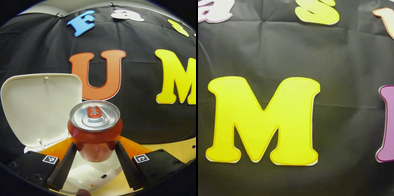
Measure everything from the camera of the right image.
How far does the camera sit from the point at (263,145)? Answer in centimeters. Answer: 51.0 centimeters
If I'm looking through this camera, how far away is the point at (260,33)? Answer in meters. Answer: 0.637 meters
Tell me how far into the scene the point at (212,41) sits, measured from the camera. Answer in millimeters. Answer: 611 millimeters
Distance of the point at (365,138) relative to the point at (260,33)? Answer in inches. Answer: 22.5 inches
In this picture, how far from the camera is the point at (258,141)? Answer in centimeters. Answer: 51.1 centimeters
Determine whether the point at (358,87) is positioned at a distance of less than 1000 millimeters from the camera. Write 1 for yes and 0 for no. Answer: 1
